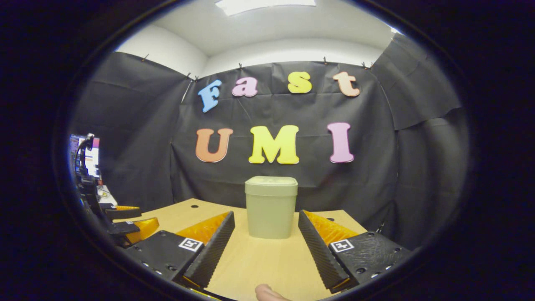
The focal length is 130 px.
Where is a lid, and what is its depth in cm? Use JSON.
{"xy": [270, 186], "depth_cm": 45.9}
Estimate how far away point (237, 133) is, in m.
0.955
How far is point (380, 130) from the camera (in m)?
0.672
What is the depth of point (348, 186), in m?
0.742
